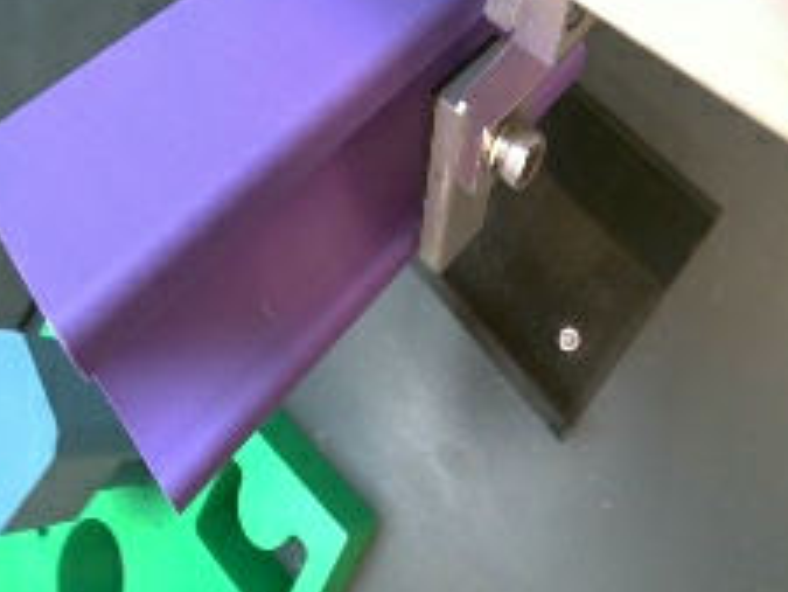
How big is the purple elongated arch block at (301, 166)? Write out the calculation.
True size ≈ 10.7 cm
Opposite edges: (60, 335), (485, 38)
Apparent size = √((485 − 60)² + (335 − 38)²) = 518 px
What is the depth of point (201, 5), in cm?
11.0
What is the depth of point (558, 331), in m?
0.288
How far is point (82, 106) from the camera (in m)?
0.097
